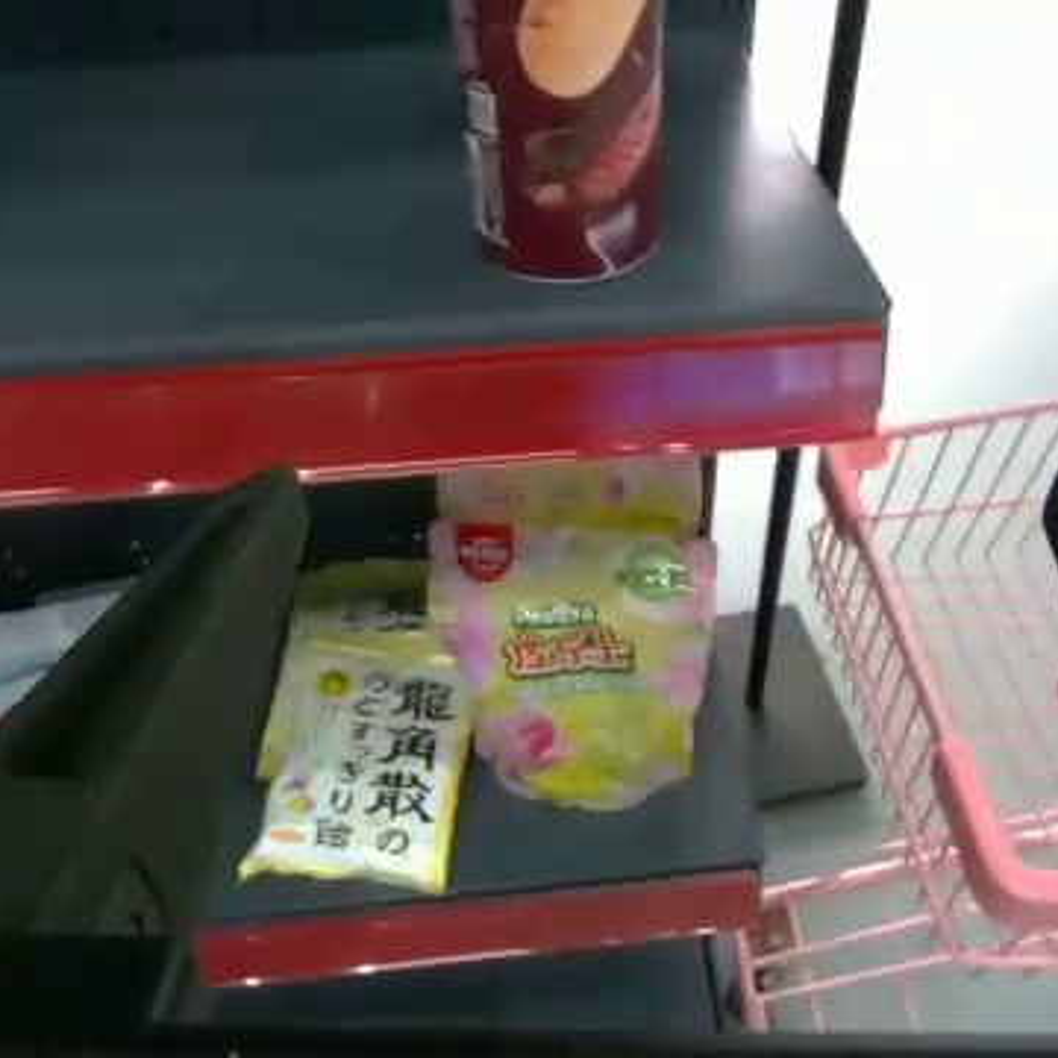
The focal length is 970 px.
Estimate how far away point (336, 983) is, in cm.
93.5
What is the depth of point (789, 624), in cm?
135.4
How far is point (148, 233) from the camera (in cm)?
37.1
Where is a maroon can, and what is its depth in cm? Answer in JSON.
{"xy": [559, 133], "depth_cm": 29.4}
